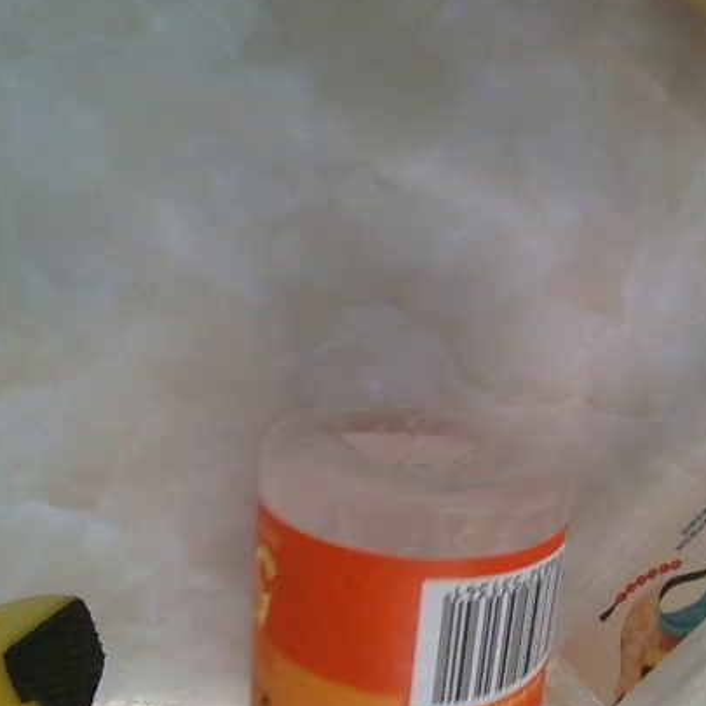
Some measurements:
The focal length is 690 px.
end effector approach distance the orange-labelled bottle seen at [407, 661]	7 millimeters
